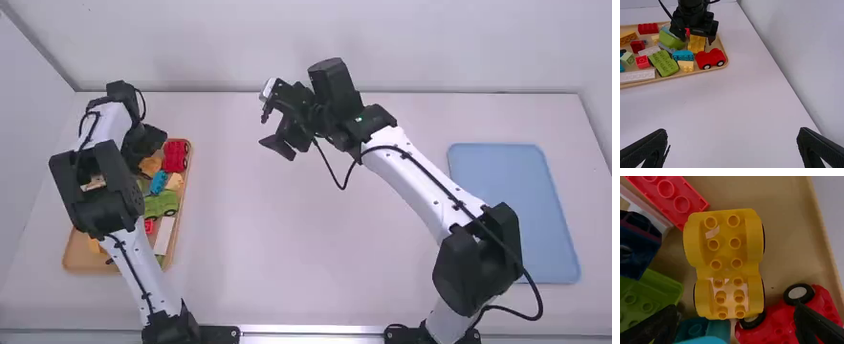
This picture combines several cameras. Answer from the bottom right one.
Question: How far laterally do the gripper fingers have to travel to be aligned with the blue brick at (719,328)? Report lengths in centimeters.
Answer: 1.5 centimeters left to line up with the blue brick at (719,328).

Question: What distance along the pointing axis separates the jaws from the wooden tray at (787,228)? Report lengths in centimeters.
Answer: Still 5.5 centimeters.

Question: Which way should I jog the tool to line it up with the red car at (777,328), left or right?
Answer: I'd say right.

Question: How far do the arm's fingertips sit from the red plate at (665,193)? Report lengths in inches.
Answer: Roughly 4.0 inches.

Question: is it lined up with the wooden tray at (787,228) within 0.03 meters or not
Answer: No

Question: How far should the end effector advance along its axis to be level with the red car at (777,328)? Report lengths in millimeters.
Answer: Around 13 millimeters to go.

